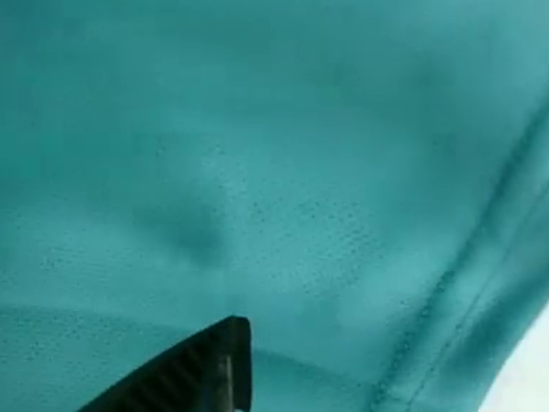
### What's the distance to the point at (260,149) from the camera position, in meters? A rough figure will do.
That's 0.15 m.

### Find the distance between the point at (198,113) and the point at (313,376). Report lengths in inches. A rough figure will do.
Looks like 3 in.

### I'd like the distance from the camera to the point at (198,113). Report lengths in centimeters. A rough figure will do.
Somewhere near 15 cm.

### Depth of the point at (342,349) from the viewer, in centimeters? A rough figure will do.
It's about 17 cm away.

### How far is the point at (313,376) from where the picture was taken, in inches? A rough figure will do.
It's roughly 7 in from the lens.

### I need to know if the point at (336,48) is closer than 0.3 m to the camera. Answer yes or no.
Yes.

